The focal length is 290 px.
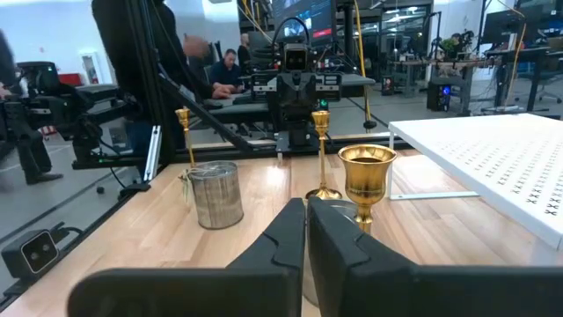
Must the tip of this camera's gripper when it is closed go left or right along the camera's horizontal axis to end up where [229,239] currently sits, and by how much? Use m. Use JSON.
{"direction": "left", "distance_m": 0.085}

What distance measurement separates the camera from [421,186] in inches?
21.37

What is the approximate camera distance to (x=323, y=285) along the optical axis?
0.265ft

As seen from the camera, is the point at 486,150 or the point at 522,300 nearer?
the point at 522,300

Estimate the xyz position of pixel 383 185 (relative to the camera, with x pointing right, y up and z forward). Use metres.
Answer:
(0.059, -0.014, 0.163)

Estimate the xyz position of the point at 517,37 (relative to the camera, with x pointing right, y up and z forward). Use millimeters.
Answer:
(2949, 1526, 3505)

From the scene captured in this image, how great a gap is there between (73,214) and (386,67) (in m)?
5.47

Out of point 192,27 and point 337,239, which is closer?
point 337,239

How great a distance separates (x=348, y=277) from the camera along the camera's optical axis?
0.06 m

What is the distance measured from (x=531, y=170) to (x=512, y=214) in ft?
0.29

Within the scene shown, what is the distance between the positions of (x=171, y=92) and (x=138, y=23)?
172mm

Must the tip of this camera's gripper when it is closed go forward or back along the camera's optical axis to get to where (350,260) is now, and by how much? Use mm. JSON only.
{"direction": "back", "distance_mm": 47}

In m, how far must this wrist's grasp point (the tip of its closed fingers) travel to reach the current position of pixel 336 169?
0.56

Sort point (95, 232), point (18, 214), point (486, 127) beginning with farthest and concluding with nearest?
1. point (18, 214)
2. point (95, 232)
3. point (486, 127)

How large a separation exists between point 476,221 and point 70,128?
0.93m

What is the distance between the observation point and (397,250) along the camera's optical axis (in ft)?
1.23

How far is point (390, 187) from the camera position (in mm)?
529

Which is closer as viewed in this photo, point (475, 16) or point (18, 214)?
point (18, 214)

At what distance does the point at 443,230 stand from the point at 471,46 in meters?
4.63

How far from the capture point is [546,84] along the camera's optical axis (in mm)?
3824

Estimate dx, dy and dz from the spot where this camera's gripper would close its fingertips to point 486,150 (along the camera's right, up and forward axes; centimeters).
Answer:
(22.4, 3.1, 21.2)

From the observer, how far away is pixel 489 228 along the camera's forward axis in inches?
16.03

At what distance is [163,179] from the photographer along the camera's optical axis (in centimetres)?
69.0

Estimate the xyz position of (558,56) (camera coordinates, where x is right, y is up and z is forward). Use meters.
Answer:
(3.468, 1.294, 3.537)

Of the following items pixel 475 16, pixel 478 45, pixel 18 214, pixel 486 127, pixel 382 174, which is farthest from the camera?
pixel 475 16

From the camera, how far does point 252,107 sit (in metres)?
1.17
